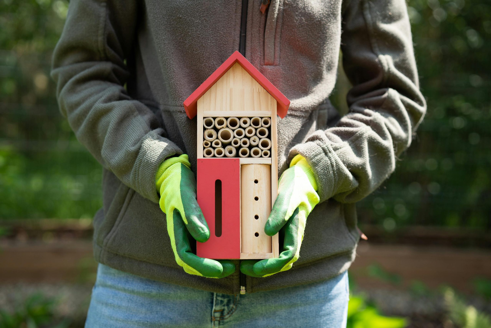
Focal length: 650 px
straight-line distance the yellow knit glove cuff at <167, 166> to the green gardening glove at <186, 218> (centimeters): 8.8
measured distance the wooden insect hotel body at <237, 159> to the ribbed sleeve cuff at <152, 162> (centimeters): 11.3
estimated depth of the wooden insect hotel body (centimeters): 85.5
